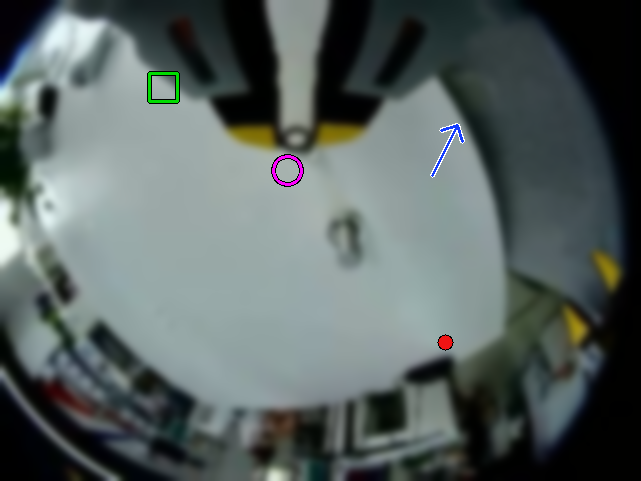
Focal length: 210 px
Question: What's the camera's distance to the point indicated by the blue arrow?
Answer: 151 millimeters

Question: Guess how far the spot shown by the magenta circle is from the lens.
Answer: 201 millimeters

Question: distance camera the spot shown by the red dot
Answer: 293 millimeters

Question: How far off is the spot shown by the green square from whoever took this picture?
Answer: 166 millimeters

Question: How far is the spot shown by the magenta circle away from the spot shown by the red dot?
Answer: 386 millimeters

